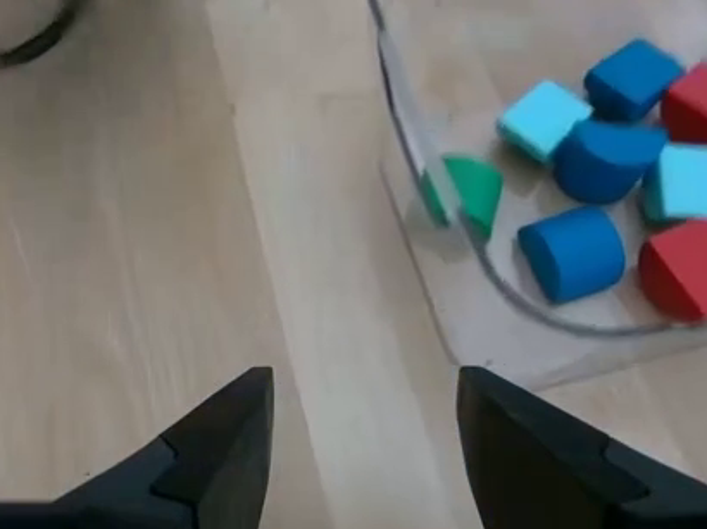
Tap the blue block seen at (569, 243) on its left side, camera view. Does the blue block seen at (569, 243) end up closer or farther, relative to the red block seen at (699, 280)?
closer
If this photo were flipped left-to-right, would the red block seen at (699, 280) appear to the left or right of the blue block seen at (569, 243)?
left
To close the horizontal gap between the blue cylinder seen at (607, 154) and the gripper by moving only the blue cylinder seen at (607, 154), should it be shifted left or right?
left
